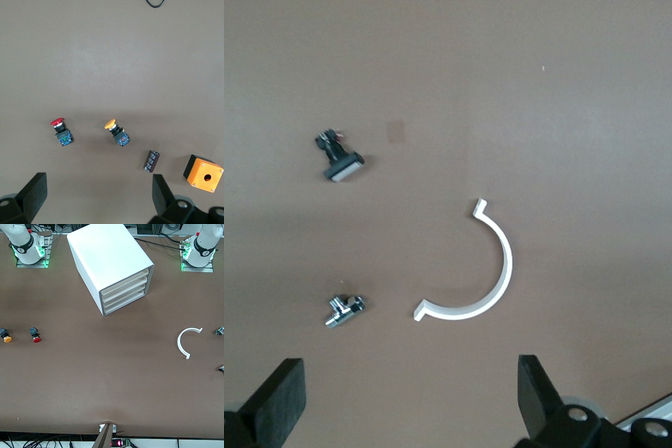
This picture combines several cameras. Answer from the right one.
sideways offset the small metal fitting located at column 344, row 310 vs gripper
Reply in plain English.
11.8 cm left, approximately.

Would the gripper still be short of the small metal fitting located at column 344, row 310 after advancing 60 cm in the direction it points?
no

